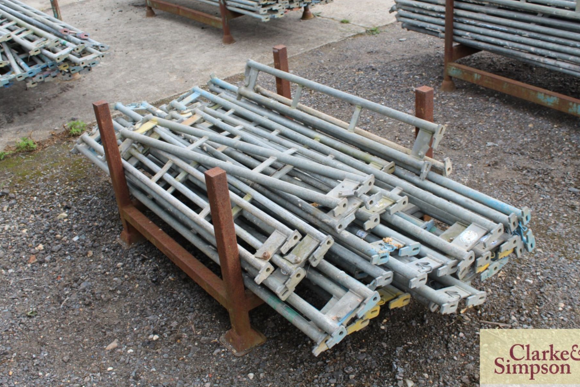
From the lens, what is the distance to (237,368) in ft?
11.8

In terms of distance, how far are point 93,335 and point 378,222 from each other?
7.28 feet

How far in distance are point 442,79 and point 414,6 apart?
1.04 m

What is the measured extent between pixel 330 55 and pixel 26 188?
16.4 feet

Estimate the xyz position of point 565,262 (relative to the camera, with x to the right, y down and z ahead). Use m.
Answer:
(2.10, 0.53, 4.28)

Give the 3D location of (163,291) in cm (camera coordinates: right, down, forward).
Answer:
(-99, 76, 434)

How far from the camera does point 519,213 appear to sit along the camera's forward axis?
333 cm

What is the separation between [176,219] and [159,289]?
1.93 ft

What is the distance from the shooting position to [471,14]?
6679 millimetres

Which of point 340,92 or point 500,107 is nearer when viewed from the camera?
point 340,92

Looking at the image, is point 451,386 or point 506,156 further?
point 506,156

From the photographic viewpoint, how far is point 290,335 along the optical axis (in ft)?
12.5

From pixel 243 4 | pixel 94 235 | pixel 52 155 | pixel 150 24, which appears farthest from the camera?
pixel 150 24

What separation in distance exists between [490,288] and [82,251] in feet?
11.1

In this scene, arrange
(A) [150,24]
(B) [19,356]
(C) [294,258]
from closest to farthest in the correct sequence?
(C) [294,258] → (B) [19,356] → (A) [150,24]

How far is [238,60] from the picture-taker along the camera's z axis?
8775mm

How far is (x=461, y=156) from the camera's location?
19.0 ft

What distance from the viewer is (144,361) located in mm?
3722

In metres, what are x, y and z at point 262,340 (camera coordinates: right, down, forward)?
(-0.18, 1.00, 3.77)

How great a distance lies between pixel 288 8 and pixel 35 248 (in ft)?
19.0

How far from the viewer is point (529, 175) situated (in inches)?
211

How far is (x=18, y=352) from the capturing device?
3874mm

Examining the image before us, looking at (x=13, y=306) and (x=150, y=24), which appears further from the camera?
(x=150, y=24)
